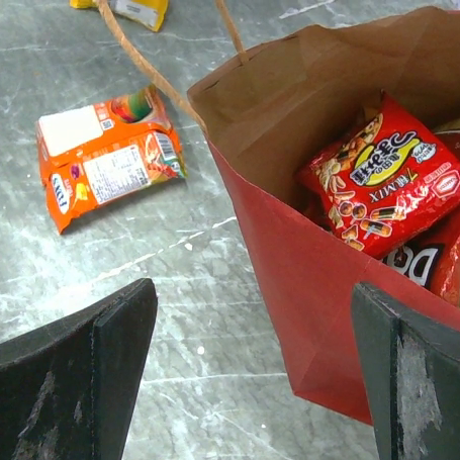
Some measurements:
Operator: What's the approach-axis offset to the orange packet at pixel (x=115, y=147) from the fingertips? (in centimetres)
Robot: roughly 27.0 cm
Operator: Quick one: lateral offset from the jaws to the orange packet at pixel (x=115, y=147)? (in centimetres)
Robot: 16.4 cm to the left
